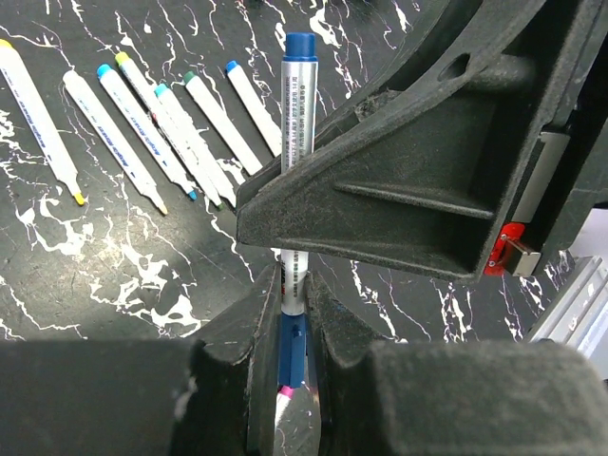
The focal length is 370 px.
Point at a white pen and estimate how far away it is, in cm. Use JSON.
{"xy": [77, 85], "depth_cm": 24.7}
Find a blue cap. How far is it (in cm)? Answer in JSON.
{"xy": [298, 43], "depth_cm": 10.5}
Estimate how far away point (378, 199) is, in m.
0.119
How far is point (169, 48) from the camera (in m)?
0.292
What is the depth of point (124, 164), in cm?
25.4
